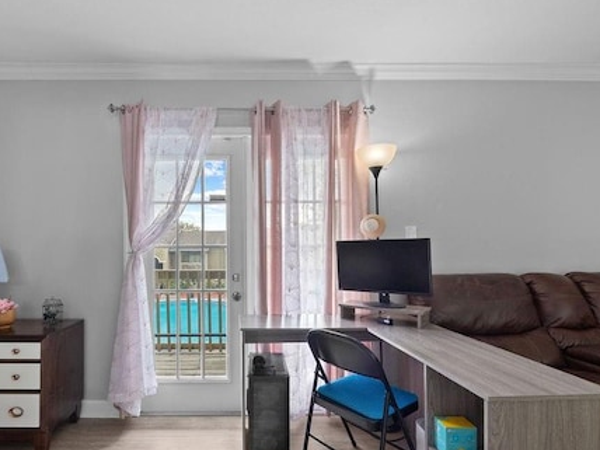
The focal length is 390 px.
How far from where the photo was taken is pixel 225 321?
114 inches

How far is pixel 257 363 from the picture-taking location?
7.52ft

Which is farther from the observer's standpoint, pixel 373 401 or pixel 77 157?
pixel 77 157

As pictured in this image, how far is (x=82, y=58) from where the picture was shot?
265 centimetres

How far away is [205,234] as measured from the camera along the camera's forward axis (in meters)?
2.91

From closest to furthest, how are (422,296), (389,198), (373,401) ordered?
(373,401) → (422,296) → (389,198)

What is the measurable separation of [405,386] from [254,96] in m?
2.29

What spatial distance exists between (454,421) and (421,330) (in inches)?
27.6

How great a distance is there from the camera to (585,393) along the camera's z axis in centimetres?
130

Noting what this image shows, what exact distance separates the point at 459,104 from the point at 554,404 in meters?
2.44

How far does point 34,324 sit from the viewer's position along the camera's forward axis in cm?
238

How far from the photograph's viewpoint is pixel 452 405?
5.56 ft

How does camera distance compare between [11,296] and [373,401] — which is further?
[11,296]

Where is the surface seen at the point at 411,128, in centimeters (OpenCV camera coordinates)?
(81, -72, 313)

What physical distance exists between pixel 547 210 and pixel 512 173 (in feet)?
1.27

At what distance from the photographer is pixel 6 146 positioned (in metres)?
2.66

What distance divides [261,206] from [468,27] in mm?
1700

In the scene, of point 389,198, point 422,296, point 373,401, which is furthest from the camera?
point 389,198

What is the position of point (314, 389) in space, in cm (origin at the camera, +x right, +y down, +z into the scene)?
(7, 95, 224)

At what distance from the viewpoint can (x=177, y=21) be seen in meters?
2.33

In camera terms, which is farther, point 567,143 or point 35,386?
point 567,143

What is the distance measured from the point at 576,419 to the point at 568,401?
6cm

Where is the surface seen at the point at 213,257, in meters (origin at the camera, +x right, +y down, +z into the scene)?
(-0.67, 0.25, 2.92)
